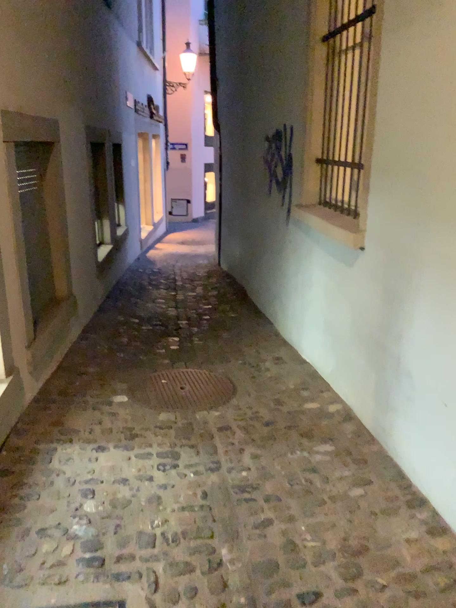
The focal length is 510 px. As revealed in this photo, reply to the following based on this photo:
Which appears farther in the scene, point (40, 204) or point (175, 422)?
point (40, 204)

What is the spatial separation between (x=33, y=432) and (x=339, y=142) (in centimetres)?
257

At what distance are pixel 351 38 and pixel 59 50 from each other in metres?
2.08

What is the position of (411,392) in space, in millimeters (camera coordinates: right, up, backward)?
(809, -416, -2223)

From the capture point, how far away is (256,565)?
179 centimetres

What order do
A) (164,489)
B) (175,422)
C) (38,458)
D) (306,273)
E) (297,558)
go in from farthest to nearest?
(306,273) > (175,422) > (38,458) > (164,489) > (297,558)

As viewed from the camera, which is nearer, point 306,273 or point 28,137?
point 28,137

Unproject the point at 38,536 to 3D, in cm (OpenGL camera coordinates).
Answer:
(-71, -90, -191)

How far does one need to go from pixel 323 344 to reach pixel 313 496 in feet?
4.53

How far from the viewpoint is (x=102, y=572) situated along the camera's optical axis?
68.9 inches

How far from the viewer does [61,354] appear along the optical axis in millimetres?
3609

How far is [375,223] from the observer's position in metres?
2.55

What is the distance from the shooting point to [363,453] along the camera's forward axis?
2465 millimetres

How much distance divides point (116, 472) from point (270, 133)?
328 centimetres

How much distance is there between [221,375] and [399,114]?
2.06 meters

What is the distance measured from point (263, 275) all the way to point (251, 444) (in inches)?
102

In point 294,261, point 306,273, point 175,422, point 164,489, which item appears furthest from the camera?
point 294,261

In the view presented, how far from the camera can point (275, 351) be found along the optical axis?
4004 millimetres

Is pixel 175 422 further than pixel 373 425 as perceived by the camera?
Yes

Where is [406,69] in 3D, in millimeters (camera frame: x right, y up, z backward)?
(765, 976, -2160)

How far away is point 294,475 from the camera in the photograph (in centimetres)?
233

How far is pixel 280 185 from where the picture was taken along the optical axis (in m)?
4.45

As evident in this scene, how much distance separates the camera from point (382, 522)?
1.98 m
